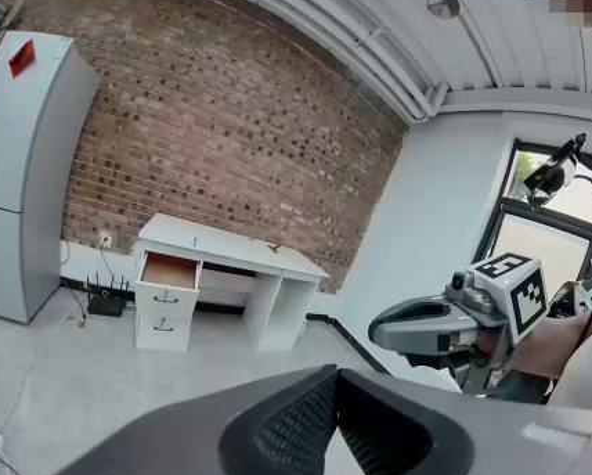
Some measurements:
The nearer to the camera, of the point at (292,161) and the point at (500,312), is the point at (500,312).
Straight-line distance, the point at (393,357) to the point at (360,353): 39 cm.
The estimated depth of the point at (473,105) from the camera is 144 cm.
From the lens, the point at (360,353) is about 188 cm away.
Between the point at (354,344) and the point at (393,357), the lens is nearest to the point at (393,357).
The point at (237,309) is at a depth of 190 cm.
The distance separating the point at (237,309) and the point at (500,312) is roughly 202 cm.
